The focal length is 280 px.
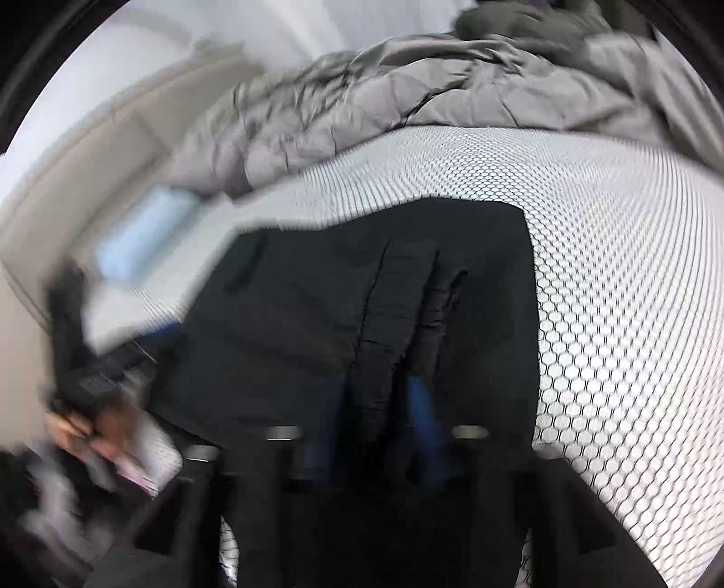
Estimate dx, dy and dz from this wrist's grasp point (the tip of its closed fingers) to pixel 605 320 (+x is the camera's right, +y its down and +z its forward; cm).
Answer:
(15.1, -2.8, 0.2)

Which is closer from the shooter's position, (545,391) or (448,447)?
(448,447)

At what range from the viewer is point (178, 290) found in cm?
42.9

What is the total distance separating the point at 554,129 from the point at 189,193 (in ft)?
3.131

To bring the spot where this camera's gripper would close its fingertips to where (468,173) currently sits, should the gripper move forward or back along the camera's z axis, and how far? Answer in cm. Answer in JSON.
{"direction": "forward", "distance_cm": 16.5}

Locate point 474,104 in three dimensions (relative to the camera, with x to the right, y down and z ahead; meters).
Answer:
(0.191, -0.374, 0.381)

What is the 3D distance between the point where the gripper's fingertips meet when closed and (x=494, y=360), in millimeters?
72

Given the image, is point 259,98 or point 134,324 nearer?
point 134,324

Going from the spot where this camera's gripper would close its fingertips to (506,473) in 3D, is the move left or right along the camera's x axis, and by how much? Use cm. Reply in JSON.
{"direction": "right", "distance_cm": 3.5}

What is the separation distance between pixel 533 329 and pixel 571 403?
5.4 centimetres

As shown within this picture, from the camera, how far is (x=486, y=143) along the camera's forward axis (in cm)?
33.5

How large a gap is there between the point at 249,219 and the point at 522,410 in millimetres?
529

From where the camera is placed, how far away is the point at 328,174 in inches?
18.60

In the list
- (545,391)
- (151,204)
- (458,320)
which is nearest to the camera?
(545,391)

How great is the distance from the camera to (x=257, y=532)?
40 mm

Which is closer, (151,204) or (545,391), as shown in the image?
(545,391)

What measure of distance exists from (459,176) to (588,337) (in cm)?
24.5

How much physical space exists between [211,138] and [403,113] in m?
0.605

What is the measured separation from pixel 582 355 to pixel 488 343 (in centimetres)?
6.2

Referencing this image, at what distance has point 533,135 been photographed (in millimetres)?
310

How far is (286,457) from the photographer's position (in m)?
0.070

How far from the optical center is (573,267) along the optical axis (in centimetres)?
16.5

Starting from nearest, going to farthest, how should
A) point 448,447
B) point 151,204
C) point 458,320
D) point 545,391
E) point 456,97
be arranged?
point 448,447 < point 545,391 < point 458,320 < point 456,97 < point 151,204

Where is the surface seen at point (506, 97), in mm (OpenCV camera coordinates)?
(237, -367, 333)

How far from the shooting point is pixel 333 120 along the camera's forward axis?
509 millimetres

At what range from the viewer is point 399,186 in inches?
13.01

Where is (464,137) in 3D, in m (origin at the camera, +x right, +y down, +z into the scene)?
(0.154, -0.278, 0.370)
